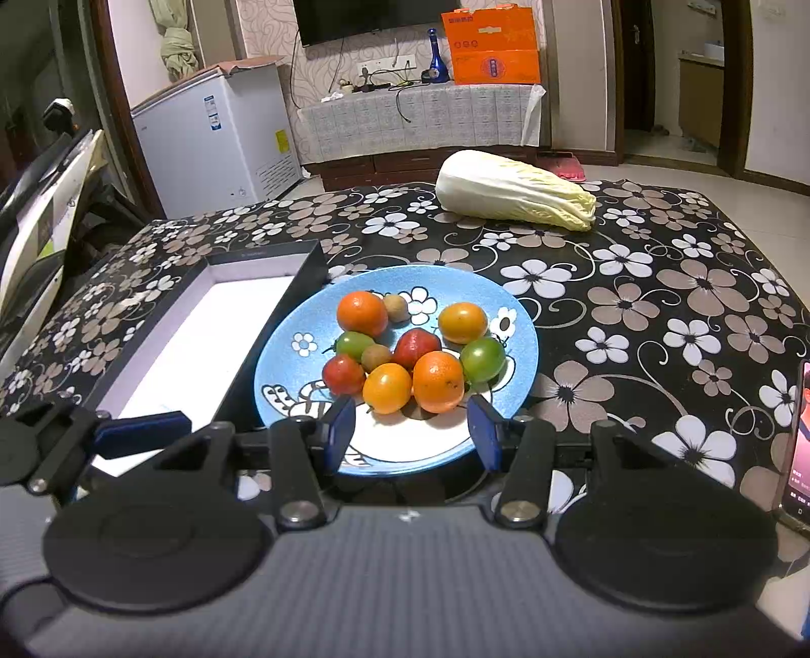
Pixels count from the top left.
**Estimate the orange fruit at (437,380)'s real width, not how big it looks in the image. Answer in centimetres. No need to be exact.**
My estimate is 3 cm.

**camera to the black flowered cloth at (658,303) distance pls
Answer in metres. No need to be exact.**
Approximately 0.30 m.

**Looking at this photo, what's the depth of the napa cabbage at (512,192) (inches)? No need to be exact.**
That's 17 in.

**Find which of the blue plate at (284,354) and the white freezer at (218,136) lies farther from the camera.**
That's the white freezer.

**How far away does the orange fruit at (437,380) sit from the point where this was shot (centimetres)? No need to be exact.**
23 cm, roughly.

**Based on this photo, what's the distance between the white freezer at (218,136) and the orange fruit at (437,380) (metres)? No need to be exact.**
It comes to 2.01 m.

